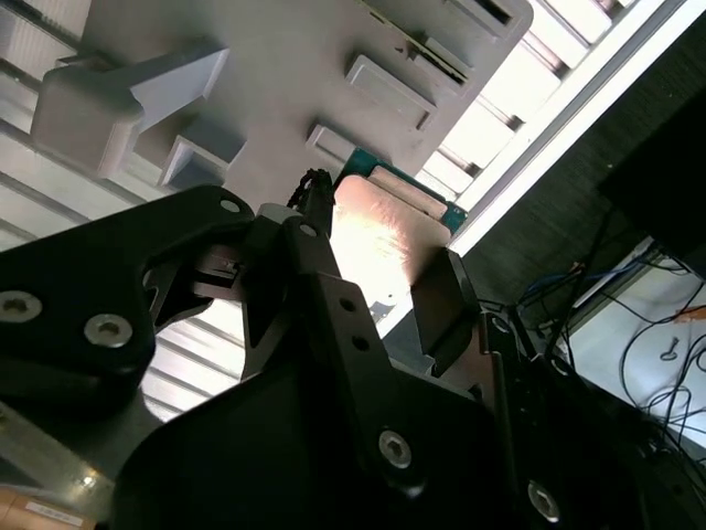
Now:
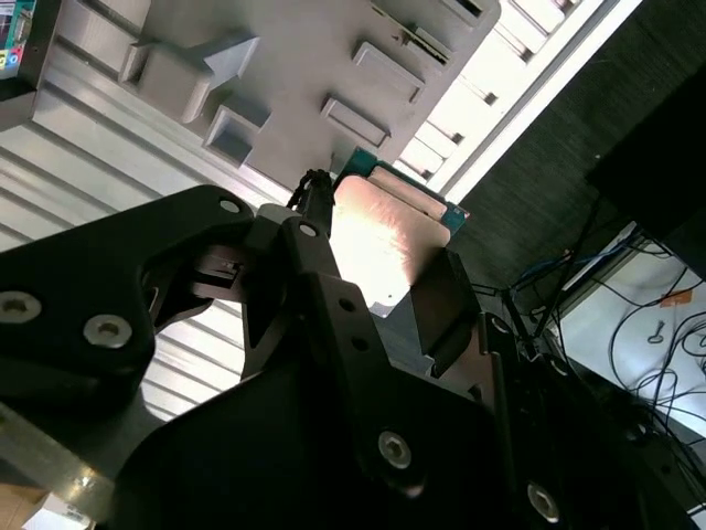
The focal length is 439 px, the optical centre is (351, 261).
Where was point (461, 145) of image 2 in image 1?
[478, 178]
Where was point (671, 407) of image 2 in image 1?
[684, 426]
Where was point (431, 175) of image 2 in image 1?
hidden
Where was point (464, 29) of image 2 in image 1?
[487, 39]
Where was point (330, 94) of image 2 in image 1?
[318, 120]
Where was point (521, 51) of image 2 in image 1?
[555, 65]
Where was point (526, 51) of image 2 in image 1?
[562, 66]
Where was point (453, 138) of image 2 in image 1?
[469, 170]
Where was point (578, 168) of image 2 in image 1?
[589, 178]
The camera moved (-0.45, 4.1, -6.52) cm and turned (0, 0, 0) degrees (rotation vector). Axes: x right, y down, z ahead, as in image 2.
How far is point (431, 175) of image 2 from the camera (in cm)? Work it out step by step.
Same point in image 1: hidden, so can't triangulate
Depth ≈ 38.8 cm
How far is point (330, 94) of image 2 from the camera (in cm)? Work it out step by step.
Same point in image 1: (318, 120)
Lens distortion: small
Without the rotation = (318, 120) rotated by (0, 0, 0) degrees = (318, 120)
Shift in y = 120 - 94 = 26 px
Pixels from centre = 120 - 261 = -141 px
Depth = (focal length × move down - pixels from centre × move ahead) / shift = (439 × 4.1 - (-141) × (-6.52)) / 26 = (1799.9 - 919.32) / 26 = 880.58 / 26 = 33.9 cm
